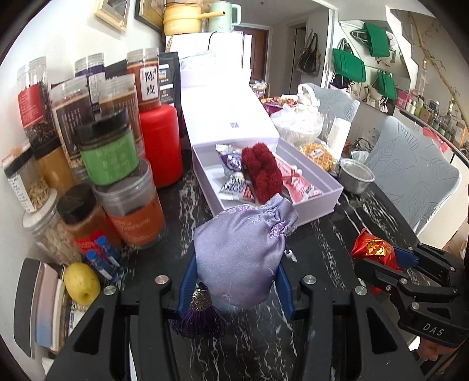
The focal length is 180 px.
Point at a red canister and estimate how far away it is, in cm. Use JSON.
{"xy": [161, 144], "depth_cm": 28.7}
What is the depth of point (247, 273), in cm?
8.8
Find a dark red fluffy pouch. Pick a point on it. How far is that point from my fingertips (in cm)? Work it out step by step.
Where the fingertips would meet: pixel (233, 245), depth ≈ 13.1 cm
Dark red fluffy pouch: pixel (262, 173), depth ≈ 29.2 cm
Forward = object depth - fingertip depth = 29.2 - 13.1 = 16.1 cm
Right of the fingertips ≈ 4.7 cm
Down from the fingertips ≈ -7.6 cm
Distance = sqrt(forward^2 + right^2 + down^2) = sqrt(16.1^2 + 4.7^2 + (-7.6)^2) = 18.4 cm
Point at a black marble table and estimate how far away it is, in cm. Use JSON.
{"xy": [263, 345], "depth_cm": 15.0}
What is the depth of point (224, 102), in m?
0.429
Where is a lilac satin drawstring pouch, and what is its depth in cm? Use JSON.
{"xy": [243, 251], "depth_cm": 9.1}
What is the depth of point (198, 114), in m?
0.395
